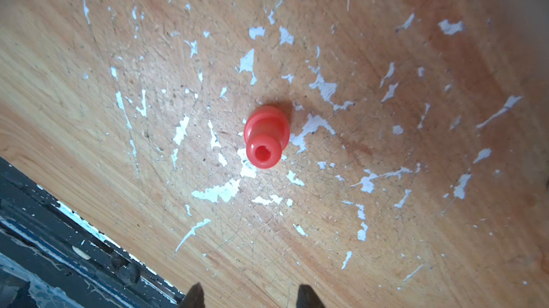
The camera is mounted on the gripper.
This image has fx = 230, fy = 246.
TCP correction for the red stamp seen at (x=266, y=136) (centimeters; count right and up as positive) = [0.6, 5.2]
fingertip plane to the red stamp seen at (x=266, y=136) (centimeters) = 4.2
